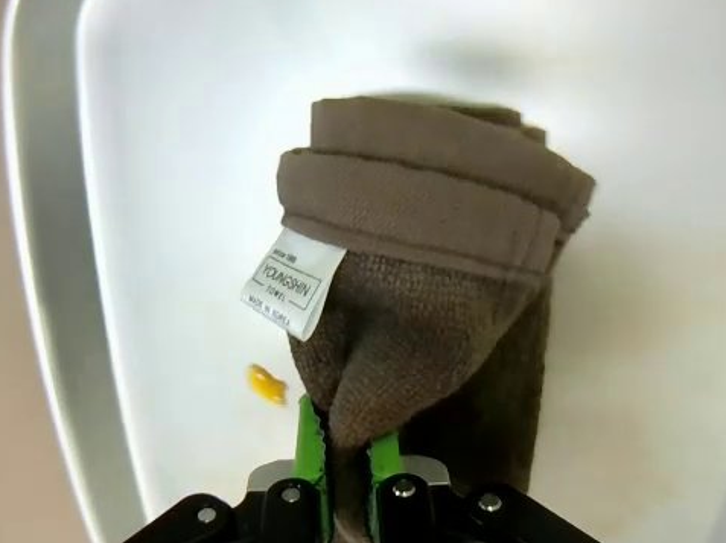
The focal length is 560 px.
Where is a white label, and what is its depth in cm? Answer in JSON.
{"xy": [286, 289], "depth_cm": 12.4}
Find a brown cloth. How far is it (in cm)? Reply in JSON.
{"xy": [452, 207], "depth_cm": 11.0}
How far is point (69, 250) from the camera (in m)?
0.190
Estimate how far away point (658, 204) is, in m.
0.150
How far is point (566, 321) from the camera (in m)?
0.167
